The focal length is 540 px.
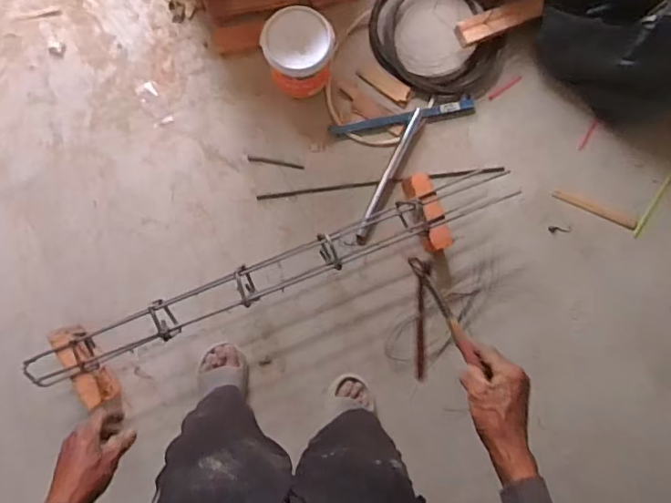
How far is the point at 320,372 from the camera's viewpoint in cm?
128.5

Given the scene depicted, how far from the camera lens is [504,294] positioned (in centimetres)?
161.0

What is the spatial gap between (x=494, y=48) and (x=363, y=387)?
2.900 ft

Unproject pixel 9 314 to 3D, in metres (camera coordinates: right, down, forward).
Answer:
(-0.743, 0.144, 1.223)

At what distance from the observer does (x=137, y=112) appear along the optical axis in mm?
1279

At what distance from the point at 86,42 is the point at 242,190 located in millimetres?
521

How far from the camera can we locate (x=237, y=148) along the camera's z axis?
4.269ft

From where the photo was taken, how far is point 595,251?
4.593ft

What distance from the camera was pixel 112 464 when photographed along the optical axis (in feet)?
1.964

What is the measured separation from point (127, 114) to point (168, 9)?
283 mm

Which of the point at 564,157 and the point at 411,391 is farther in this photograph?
the point at 564,157

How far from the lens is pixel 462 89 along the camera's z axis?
1.329 m

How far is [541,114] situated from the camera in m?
1.379

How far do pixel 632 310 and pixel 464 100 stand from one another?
70.1 cm

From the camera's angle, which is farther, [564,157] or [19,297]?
[564,157]

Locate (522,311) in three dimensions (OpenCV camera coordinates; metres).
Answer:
(0.558, 0.178, 1.597)

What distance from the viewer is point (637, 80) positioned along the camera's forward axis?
1.260m

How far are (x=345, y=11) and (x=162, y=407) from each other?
3.412 ft

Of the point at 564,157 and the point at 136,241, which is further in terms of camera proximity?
the point at 564,157

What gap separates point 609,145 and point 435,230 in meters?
0.533

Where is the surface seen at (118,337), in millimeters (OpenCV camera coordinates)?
(-496, 197, 1229)
